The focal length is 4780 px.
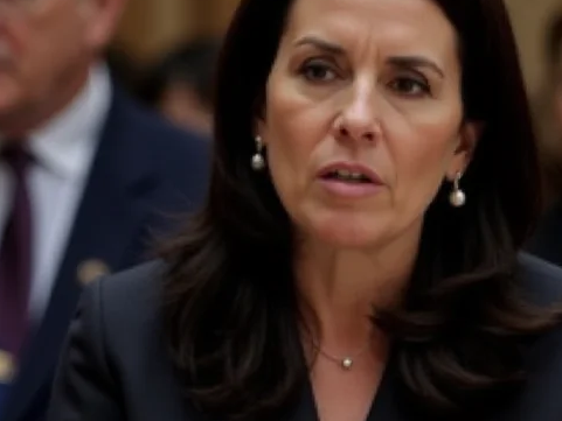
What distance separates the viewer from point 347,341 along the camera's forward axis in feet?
19.6

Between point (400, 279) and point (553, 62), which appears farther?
point (553, 62)

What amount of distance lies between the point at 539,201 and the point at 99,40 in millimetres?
3178

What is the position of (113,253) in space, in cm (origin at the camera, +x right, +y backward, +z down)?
(-29, -835, 8)

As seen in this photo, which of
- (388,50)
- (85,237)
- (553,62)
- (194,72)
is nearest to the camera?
(388,50)

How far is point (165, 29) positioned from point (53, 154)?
6.97 metres

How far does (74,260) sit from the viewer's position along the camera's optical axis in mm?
8319

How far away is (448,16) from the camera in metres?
5.72

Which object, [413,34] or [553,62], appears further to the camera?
[553,62]

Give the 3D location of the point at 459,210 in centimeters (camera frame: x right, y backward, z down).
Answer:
(23, -609, 0)

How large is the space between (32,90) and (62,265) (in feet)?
1.63

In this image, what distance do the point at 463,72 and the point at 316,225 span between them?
0.30m

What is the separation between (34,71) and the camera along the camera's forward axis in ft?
28.7

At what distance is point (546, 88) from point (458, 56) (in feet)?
16.8

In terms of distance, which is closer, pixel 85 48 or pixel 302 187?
pixel 302 187

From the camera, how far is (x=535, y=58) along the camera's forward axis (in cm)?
1469

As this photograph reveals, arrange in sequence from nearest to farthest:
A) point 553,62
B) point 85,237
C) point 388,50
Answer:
point 388,50, point 85,237, point 553,62

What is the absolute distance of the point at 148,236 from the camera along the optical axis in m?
8.30

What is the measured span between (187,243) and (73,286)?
88.2 inches

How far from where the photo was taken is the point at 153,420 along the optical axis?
5753 millimetres

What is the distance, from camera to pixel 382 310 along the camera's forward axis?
5897 millimetres

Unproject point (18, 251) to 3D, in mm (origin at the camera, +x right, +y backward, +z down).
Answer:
(-462, -8406, 72)

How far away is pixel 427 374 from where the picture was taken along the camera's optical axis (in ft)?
19.1
